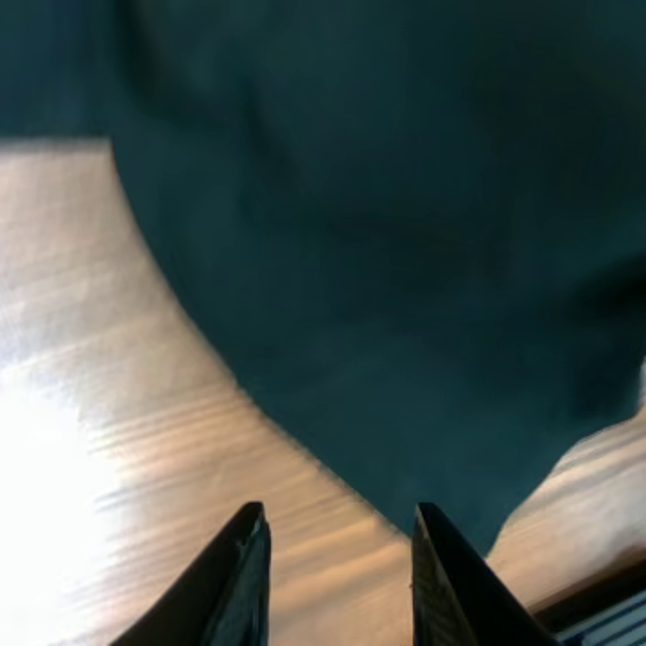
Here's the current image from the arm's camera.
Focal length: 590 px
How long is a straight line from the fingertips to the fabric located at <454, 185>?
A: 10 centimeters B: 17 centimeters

B: 17 centimeters

